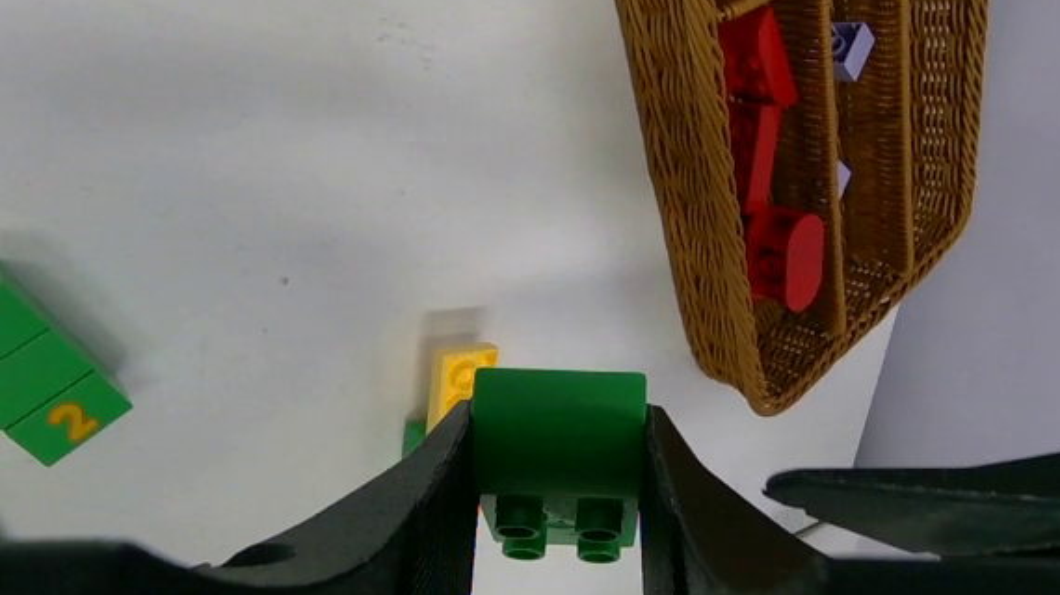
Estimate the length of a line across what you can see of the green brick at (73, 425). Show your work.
Real size ≈ 1.7 cm
Edges: (54, 398), (84, 441)
Size in the image = √((84 − 54)² + (441 − 398)²) = 52 px
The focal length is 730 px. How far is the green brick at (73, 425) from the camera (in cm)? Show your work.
Distance from the camera = focal length × real size / size in the image = 730 × 1.7 / 52 = 23.9 cm
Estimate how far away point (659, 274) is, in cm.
46.3
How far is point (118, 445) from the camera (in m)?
0.282
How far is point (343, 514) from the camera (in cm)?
8.7
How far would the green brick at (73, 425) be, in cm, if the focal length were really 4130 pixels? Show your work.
Distance from the camera = focal length × real size / size in the image = 4130 × 1.7 / 52 = 135.0 cm
